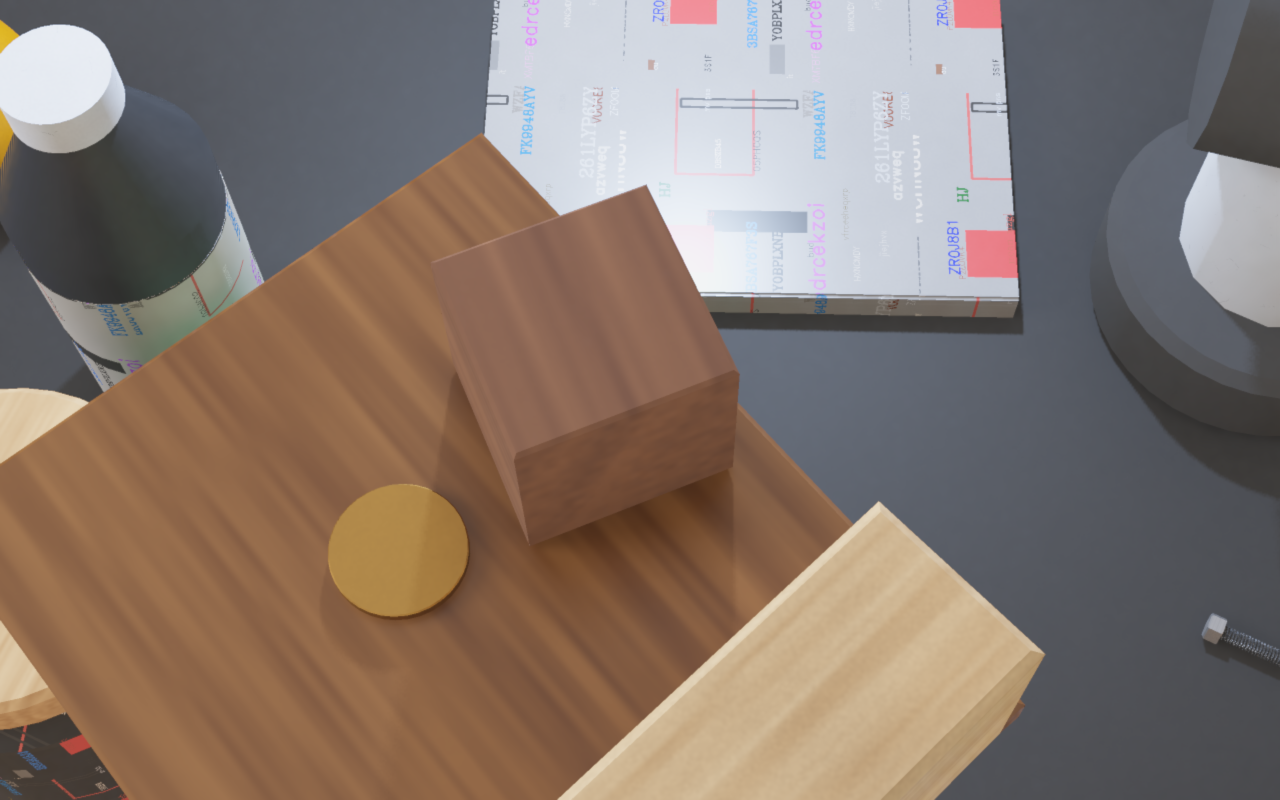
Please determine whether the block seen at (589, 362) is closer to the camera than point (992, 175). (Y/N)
Y.
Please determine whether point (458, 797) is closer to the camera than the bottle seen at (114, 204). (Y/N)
Y.
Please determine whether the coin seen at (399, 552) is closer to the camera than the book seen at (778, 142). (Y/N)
Y.
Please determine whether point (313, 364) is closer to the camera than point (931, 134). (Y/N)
Y.
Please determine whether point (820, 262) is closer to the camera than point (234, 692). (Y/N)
N.
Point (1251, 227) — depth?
The z-distance from the camera to point (1251, 227) is 55.1cm.
